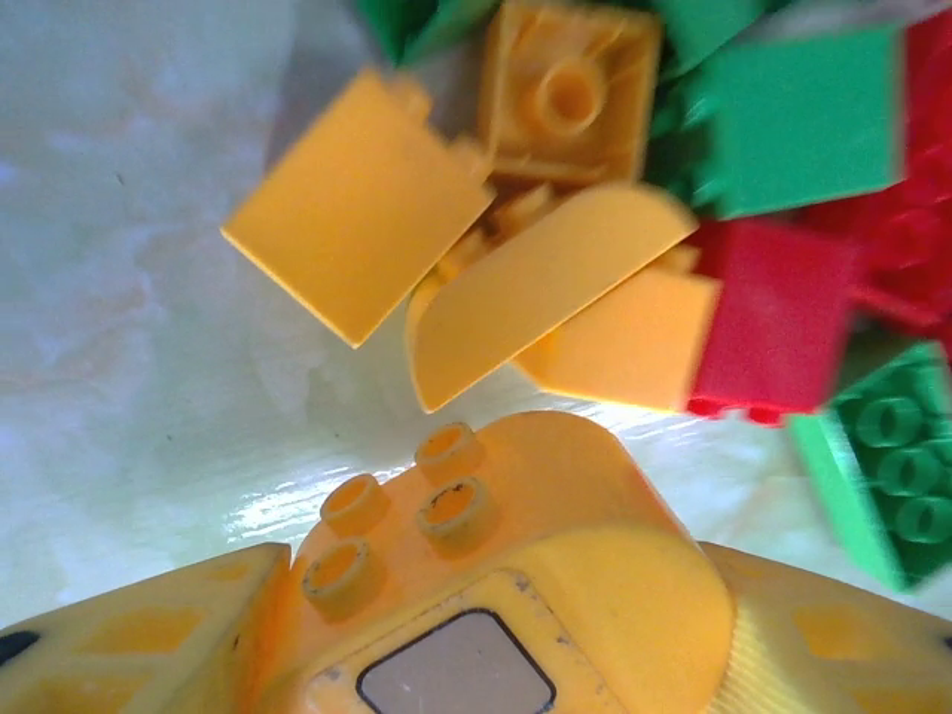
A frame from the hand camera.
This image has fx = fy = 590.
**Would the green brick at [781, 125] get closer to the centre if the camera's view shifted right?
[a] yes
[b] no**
[a]

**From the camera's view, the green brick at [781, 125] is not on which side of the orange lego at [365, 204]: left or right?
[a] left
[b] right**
[a]

